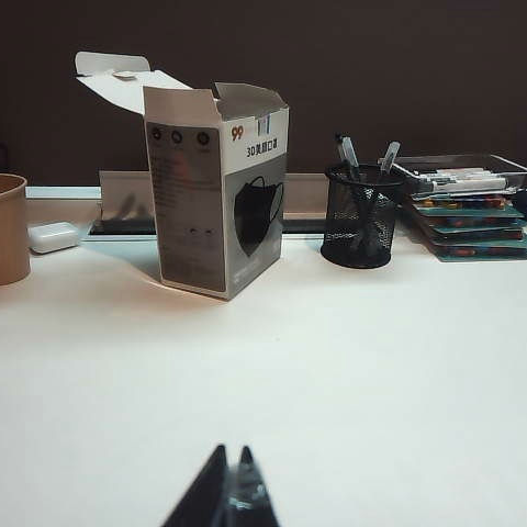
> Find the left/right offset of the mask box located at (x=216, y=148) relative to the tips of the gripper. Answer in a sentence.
To be in line with the mask box located at (x=216, y=148), the fingertips should slide 4.8 cm left.
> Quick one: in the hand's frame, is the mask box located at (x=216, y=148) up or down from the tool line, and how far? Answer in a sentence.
The gripper's vertical error to the mask box located at (x=216, y=148), expressed in its own frame, is 3.8 cm down.
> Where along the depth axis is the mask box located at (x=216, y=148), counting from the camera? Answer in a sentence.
The mask box located at (x=216, y=148) lies at roughly 41.9 cm from the camera.
